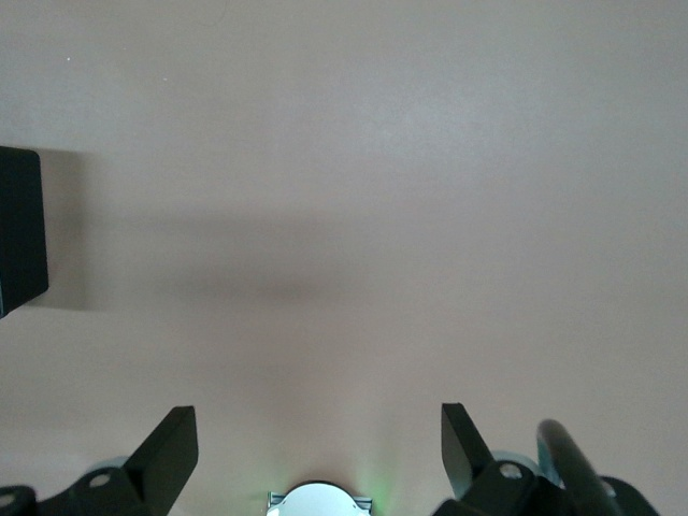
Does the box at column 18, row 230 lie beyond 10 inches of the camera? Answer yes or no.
yes

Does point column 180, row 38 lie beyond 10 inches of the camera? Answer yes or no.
yes

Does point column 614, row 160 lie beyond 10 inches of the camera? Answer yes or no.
yes

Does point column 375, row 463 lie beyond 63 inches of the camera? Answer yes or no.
no

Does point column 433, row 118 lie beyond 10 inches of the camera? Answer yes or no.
yes

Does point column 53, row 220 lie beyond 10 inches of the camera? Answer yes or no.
yes

